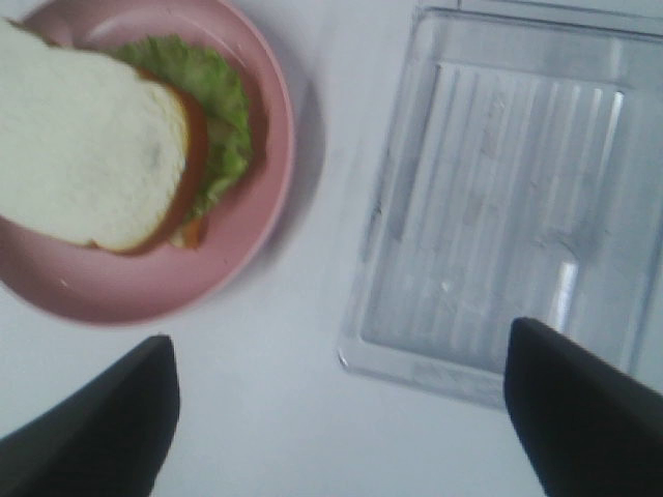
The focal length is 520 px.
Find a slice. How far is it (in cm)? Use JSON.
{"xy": [105, 144], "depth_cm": 26.9}
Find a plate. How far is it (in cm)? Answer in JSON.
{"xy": [95, 287], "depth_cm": 31.2}
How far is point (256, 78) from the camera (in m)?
0.300
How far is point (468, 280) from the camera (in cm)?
29.2
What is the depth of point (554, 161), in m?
0.289
